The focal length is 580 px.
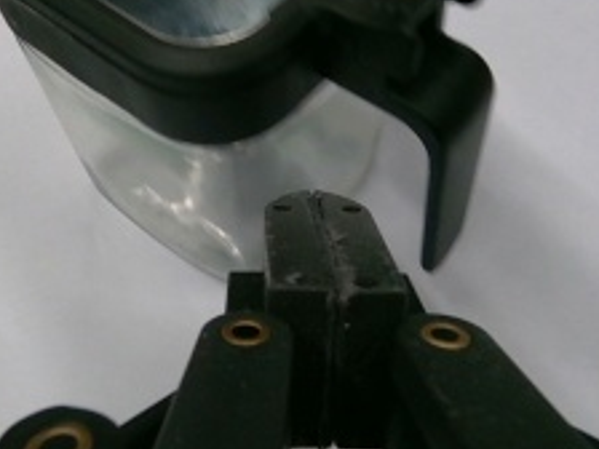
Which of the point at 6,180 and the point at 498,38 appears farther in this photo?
the point at 498,38

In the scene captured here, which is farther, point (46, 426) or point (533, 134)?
point (533, 134)

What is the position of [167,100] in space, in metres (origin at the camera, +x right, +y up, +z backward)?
(-0.021, 0.020, -0.091)

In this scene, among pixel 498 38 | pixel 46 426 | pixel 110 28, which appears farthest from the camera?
pixel 498 38

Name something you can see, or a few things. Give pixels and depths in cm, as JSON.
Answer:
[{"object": "handle", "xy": [450, 142], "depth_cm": 10.1}]

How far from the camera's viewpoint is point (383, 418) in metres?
0.08

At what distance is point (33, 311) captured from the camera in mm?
152

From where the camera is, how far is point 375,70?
9.5cm

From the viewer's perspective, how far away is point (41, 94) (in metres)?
0.19

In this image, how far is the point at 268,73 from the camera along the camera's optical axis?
90 mm

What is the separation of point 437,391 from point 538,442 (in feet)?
0.04

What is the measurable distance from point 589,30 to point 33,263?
0.19 m

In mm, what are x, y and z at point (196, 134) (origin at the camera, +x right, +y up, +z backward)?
(-18, 15, -97)

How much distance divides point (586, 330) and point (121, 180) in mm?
128

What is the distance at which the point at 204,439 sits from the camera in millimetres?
56

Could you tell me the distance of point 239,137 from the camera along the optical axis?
3.91 inches

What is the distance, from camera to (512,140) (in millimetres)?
178
